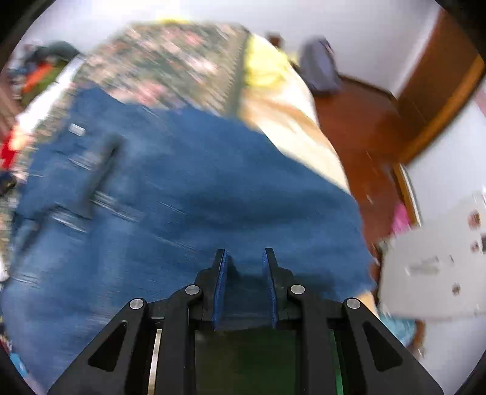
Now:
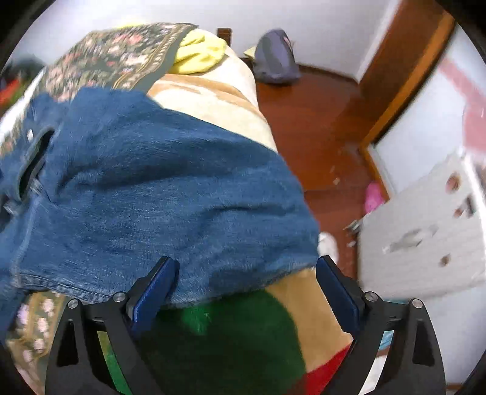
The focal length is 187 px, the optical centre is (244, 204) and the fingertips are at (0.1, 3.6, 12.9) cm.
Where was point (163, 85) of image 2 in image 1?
[256, 113]
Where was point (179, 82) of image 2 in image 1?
[265, 108]
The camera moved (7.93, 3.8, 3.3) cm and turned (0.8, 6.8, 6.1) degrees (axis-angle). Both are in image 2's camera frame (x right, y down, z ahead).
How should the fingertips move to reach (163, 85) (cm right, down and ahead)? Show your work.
Same point in image 1: (256, 113)
Lens distortion: too large to triangulate
Depth ~ 18.6 cm
Right of the camera ~ -10.3 cm
Down from the camera ~ -15.1 cm
Offset = (right, down, depth) - fingertips = (-10.3, -15.1, 18.6) - (0.1, 3.6, 12.9) = (-10.4, -18.7, 5.7) cm
Is that point where the fingertips would close? no
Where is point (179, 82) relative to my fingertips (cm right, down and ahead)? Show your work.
Same point in image 1: (265, 108)
Lens distortion: too large to triangulate
Depth ~ 21.2 cm
Right of the camera ~ -9.3 cm
Down from the camera ~ -17.4 cm
Offset = (right, down, depth) - fingertips = (-9.3, -17.4, 21.2) - (0.1, 3.6, 12.9) = (-9.4, -21.0, 8.3) cm
Is that point where the fingertips would close? no
